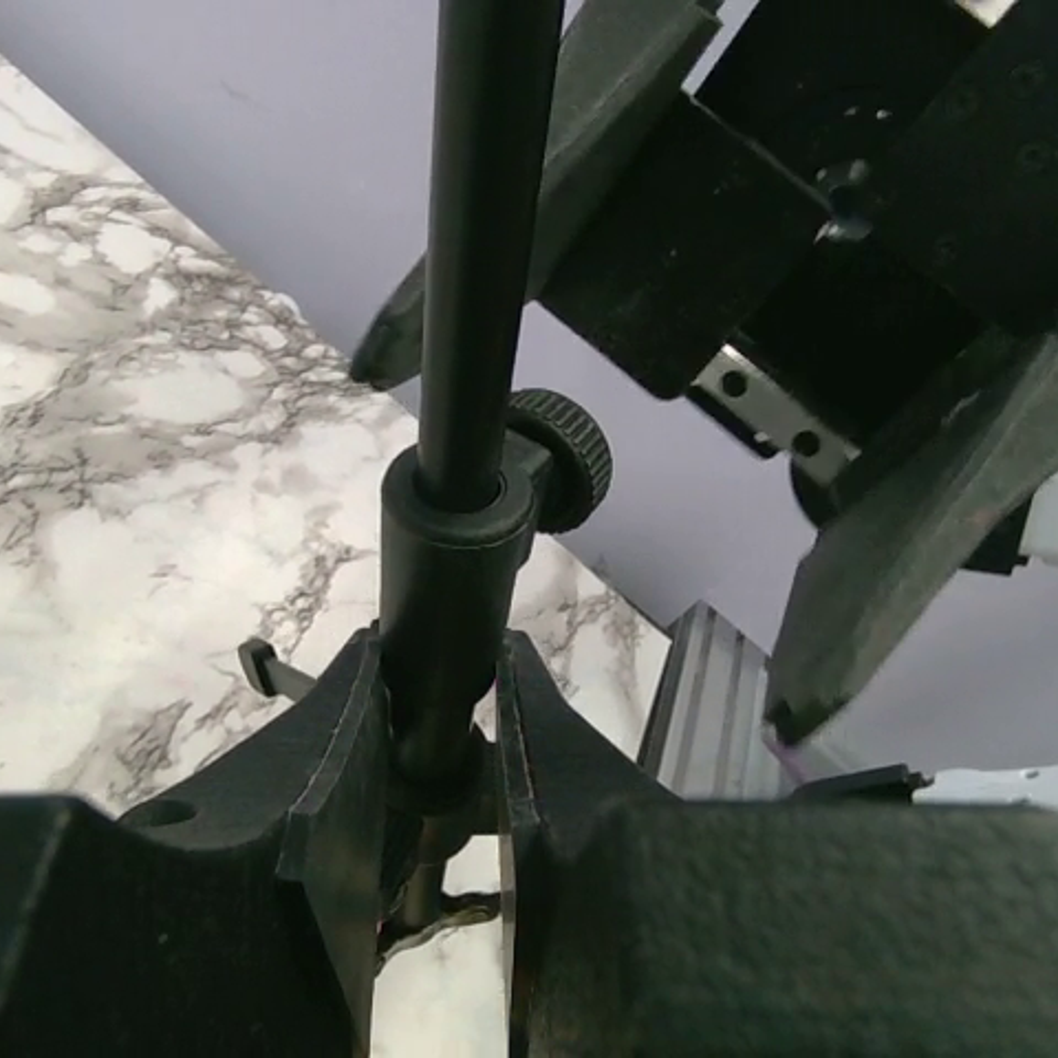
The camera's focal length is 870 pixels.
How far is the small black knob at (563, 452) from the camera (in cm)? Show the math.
Physical size ≈ 2.0 cm
Edge pixels: (545, 390), (584, 521)
Size in the image = √((584 - 545)² + (521 - 390)²) = 137 px
Distance from the camera = focal length · physical size / size in the image = 870 · 2.0 / 137 = 12.7 cm
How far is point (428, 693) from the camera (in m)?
0.12
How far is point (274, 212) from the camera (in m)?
0.61
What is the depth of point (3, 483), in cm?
37.0
